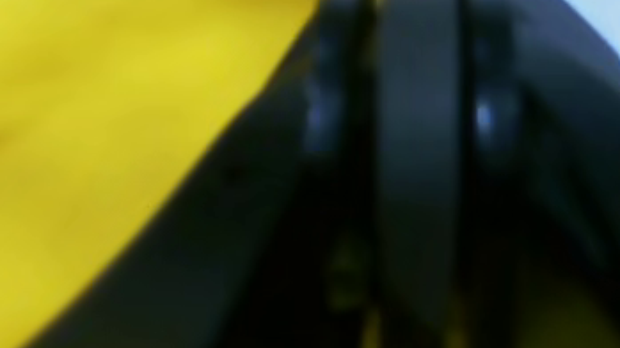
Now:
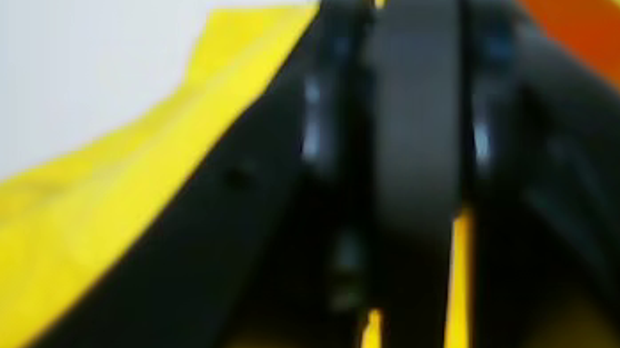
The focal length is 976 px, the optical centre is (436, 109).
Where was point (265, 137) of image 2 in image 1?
on the gripper
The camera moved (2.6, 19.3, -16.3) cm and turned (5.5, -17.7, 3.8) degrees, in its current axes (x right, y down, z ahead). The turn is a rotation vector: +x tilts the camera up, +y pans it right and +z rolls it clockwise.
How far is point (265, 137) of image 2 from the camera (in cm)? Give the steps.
Match in image 1: it moves with the camera, so can't triangulate
Estimated depth ≈ 8.6 cm
